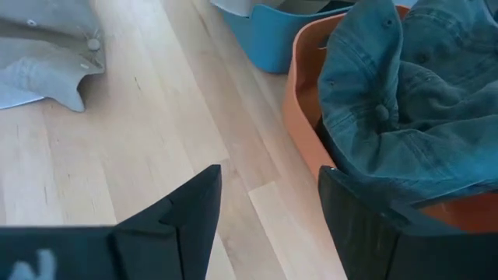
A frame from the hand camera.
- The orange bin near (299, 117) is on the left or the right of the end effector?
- From what I can see, right.
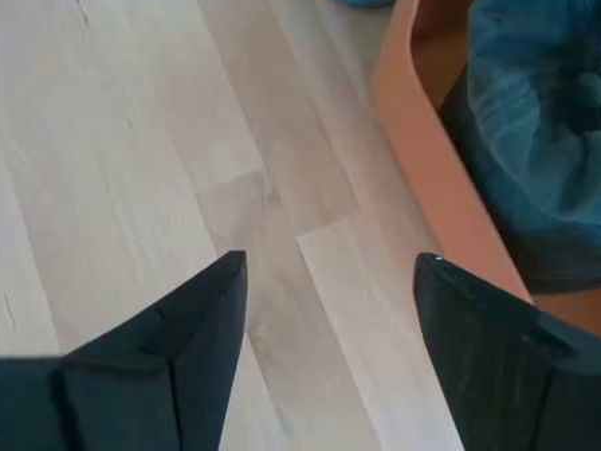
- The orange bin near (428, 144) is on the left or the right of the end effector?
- From what I can see, right.
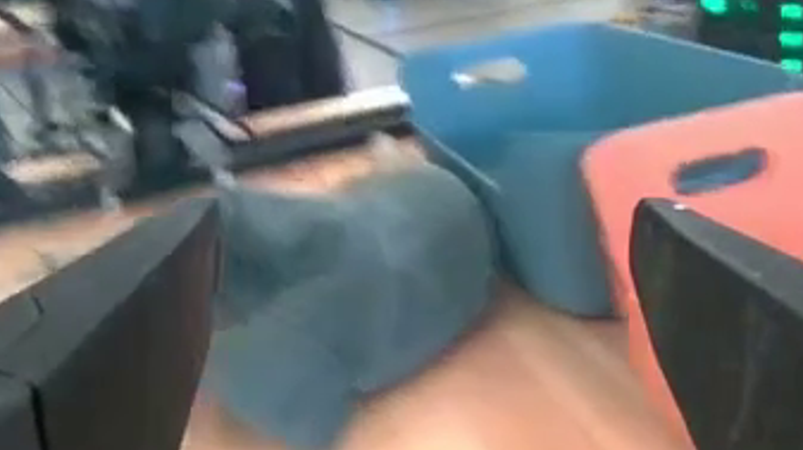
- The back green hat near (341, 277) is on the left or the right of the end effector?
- From what I can see, left.
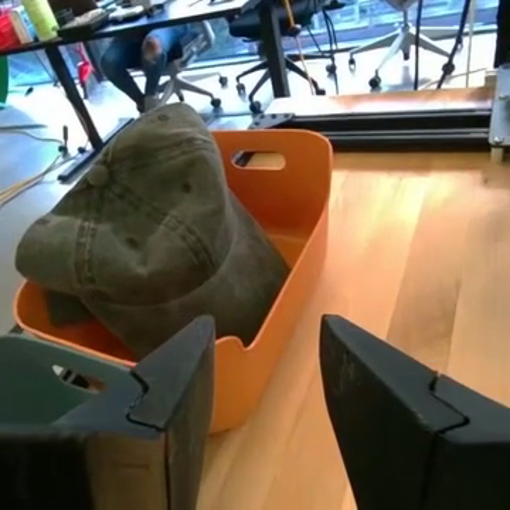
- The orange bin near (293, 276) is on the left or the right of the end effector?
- From what I can see, right.
